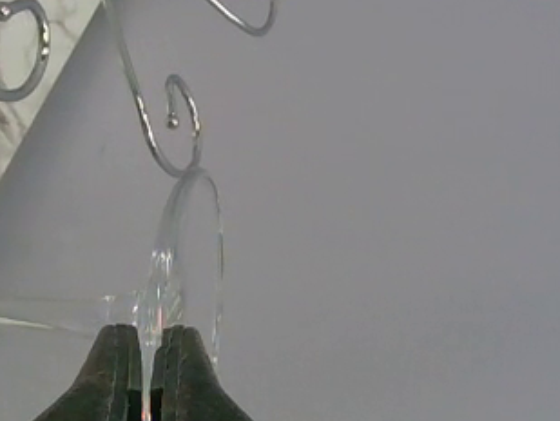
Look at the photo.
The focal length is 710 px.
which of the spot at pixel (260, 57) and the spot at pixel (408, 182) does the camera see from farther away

the spot at pixel (260, 57)

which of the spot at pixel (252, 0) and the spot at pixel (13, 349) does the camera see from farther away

the spot at pixel (252, 0)

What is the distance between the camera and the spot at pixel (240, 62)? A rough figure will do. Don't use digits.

sixty-six centimetres

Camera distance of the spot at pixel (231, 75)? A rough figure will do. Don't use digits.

sixty-six centimetres

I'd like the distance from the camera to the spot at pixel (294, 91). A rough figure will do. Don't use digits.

sixty-one centimetres

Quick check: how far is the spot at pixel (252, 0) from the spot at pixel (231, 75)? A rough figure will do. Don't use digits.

eleven centimetres

